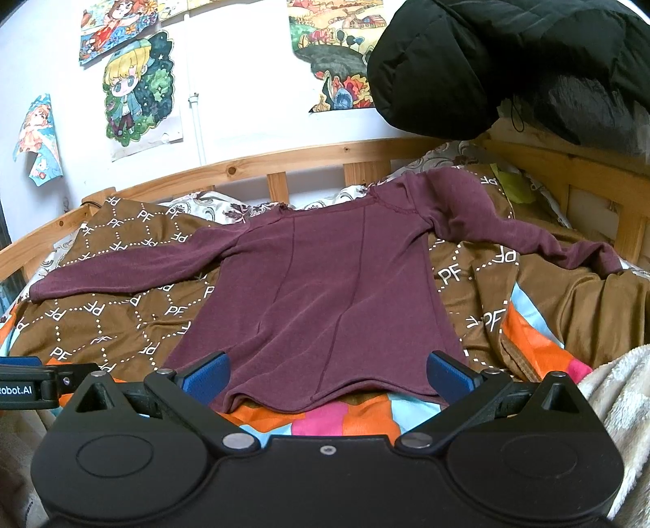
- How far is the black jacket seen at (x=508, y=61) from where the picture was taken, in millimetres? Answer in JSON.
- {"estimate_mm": 320}
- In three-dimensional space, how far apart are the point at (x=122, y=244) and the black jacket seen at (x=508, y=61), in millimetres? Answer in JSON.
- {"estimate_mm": 762}
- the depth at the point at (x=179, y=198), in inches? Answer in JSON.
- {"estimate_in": 27.0}
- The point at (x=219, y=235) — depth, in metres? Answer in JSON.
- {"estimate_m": 0.574}
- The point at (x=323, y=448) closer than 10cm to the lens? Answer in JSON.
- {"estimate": true}
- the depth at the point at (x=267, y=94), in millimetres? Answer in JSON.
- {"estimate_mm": 665}
